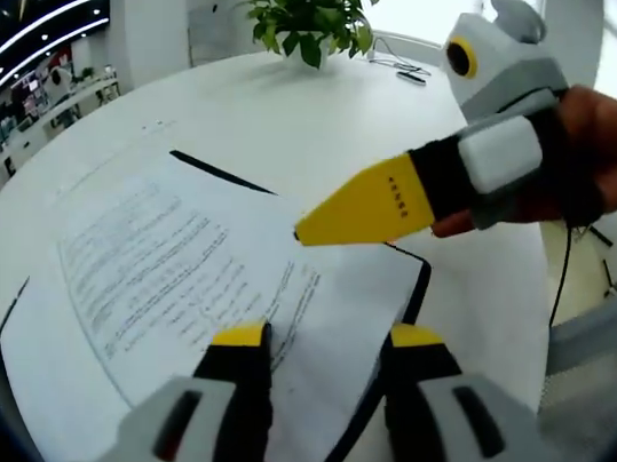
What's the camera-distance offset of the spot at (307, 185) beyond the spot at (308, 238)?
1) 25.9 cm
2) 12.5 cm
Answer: 2) 12.5 cm
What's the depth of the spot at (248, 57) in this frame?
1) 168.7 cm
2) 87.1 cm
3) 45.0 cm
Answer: 2) 87.1 cm
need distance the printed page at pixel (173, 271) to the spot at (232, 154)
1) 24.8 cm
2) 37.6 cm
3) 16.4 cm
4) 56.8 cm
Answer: 3) 16.4 cm
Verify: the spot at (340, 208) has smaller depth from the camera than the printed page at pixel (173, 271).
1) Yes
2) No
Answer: 1) Yes
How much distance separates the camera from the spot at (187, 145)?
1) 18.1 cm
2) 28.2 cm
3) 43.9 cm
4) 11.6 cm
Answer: 2) 28.2 cm
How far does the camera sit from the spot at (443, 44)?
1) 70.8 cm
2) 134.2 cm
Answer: 2) 134.2 cm
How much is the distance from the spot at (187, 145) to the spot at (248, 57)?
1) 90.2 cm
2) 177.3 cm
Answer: 1) 90.2 cm
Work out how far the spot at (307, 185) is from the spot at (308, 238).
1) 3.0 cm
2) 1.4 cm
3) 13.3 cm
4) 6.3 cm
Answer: 3) 13.3 cm
